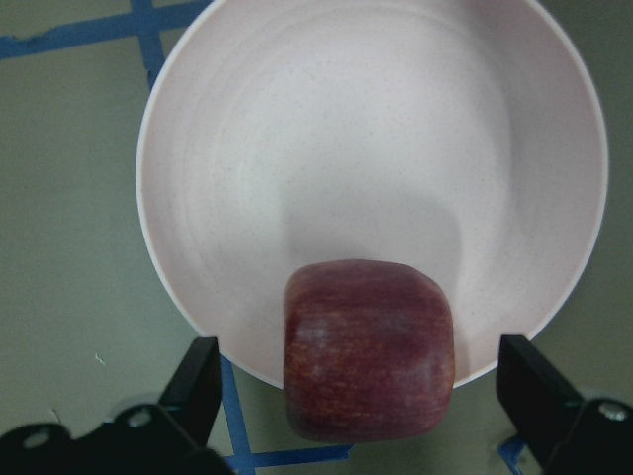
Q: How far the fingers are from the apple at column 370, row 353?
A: 6mm
